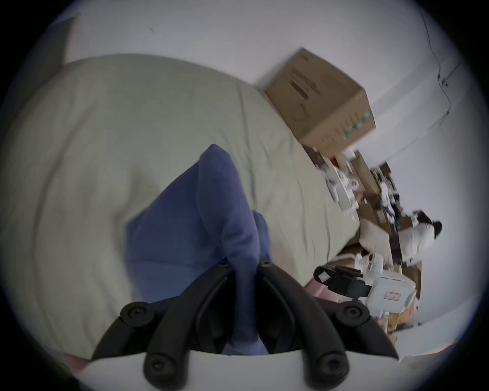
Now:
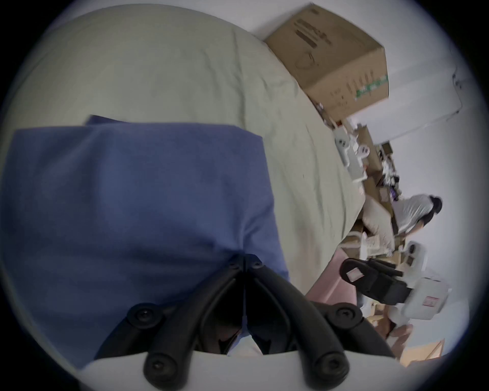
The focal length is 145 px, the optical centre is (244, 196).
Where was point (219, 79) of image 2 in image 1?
[238, 164]
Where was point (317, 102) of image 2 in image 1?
[311, 147]
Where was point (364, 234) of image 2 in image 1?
[358, 255]
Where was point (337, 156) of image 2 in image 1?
[326, 195]
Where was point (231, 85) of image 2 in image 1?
[246, 167]
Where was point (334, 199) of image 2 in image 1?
[318, 232]
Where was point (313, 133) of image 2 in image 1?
[303, 184]
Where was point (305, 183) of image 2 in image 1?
[293, 226]
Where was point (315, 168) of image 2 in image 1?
[301, 213]
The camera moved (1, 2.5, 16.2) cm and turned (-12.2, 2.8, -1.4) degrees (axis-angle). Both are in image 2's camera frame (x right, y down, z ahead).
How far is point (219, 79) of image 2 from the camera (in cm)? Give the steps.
Match in image 1: (238, 164)
Lens distortion: too large to triangulate
Depth: about 17.3 cm
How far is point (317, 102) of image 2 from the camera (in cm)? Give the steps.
Match in image 1: (311, 147)
Lens distortion: too large to triangulate
Depth: about 59.4 cm
